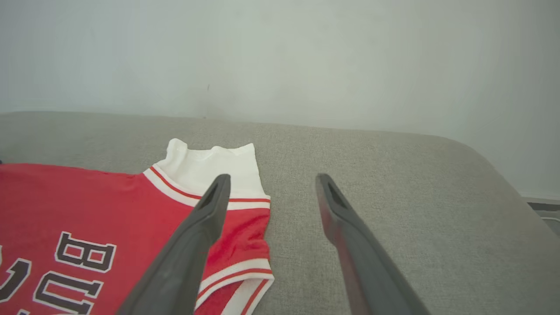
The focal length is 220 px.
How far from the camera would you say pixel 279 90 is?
0.52 meters

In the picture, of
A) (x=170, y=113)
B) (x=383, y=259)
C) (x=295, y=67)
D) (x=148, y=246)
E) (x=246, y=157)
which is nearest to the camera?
(x=383, y=259)

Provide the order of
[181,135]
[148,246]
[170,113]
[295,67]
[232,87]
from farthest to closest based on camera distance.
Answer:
[170,113] → [232,87] → [295,67] → [181,135] → [148,246]

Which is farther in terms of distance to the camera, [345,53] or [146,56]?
[146,56]

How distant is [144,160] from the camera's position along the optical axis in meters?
0.29

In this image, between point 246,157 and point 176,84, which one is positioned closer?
point 246,157

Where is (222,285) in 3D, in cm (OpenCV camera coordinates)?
(-4.3, 10.2, 16.7)

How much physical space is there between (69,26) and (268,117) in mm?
517

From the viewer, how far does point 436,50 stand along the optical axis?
42.4 cm

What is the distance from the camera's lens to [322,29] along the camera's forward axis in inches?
16.86

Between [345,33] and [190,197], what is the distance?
42.0 cm

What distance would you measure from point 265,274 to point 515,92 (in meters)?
0.65

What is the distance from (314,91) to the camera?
19.94 inches

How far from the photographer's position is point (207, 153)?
0.968ft

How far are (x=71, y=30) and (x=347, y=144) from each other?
679 mm

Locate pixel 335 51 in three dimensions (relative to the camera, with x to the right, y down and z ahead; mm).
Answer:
(120, -220, 449)

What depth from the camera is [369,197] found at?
10.05 inches

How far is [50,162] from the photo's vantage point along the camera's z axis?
28.4 centimetres

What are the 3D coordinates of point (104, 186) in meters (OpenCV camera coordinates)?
(-0.203, 0.036, 0.246)

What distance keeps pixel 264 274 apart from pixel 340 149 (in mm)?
217

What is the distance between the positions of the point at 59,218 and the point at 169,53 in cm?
41.5

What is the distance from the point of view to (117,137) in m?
0.34

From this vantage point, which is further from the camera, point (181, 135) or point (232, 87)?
point (232, 87)
